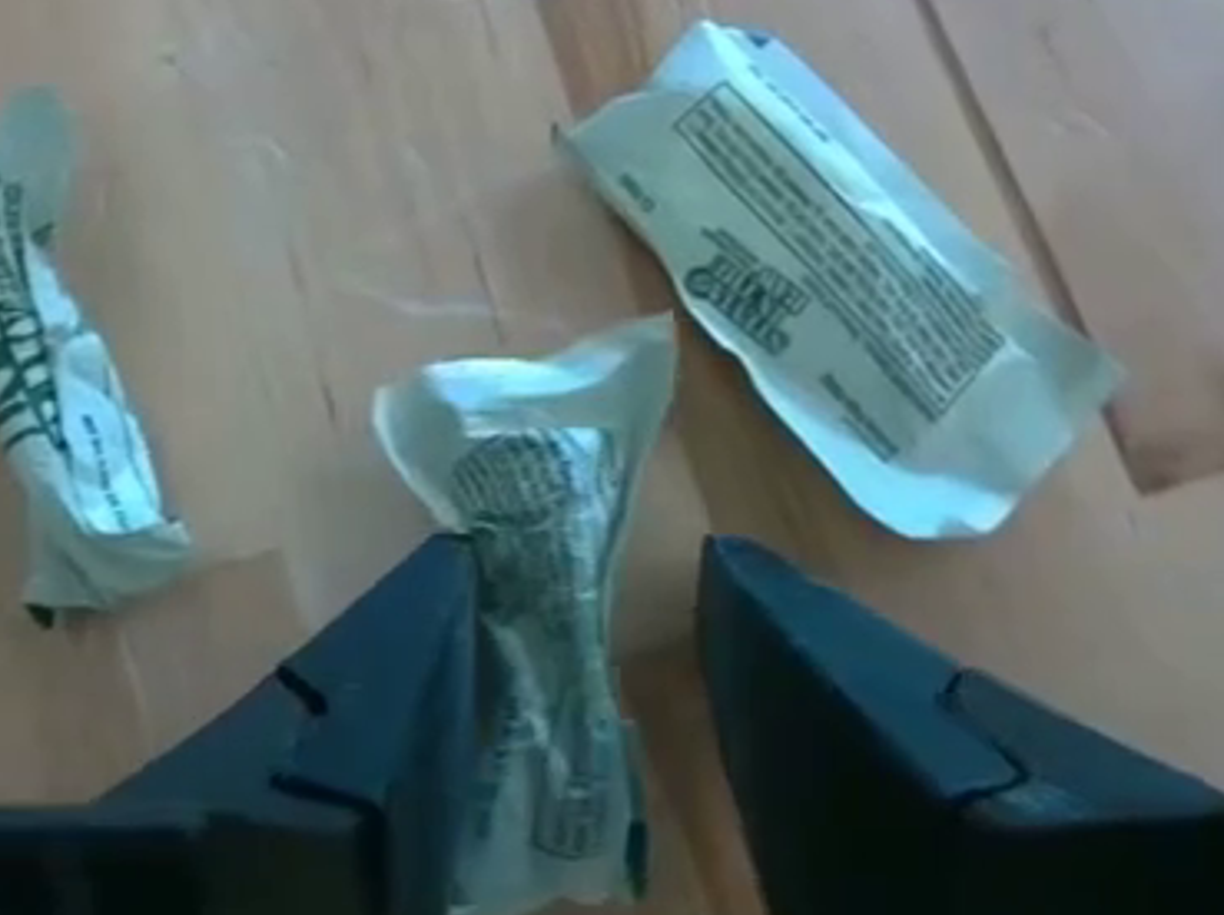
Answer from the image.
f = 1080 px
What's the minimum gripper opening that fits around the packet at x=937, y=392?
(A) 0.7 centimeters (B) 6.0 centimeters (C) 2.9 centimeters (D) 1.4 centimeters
C
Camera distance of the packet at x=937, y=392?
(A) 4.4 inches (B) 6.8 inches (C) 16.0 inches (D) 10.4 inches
A
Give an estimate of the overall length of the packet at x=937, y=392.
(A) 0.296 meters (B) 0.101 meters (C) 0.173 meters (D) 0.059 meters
D
